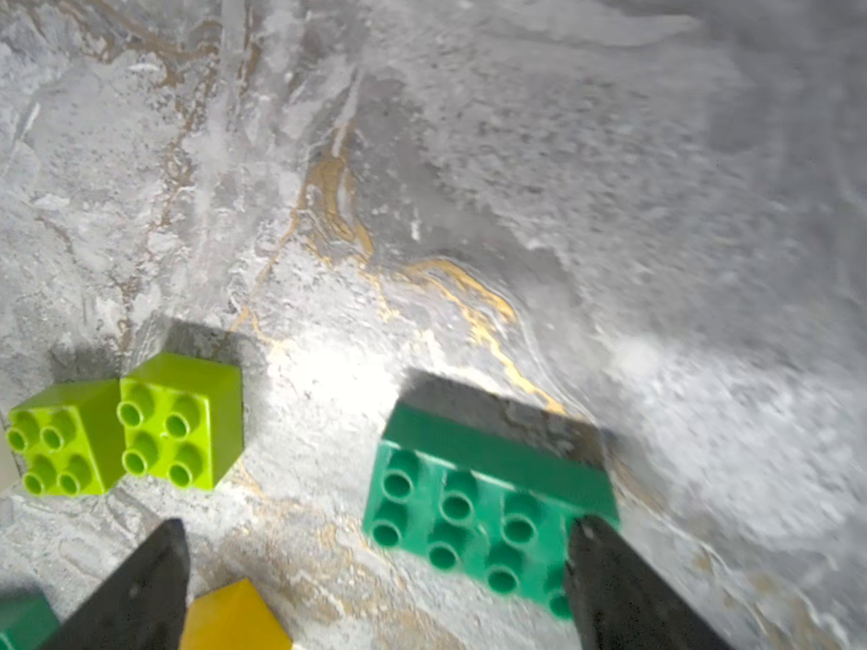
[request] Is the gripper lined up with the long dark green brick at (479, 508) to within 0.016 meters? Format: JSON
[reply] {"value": false}
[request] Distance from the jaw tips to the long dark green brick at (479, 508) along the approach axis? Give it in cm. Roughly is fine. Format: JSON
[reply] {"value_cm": 3}
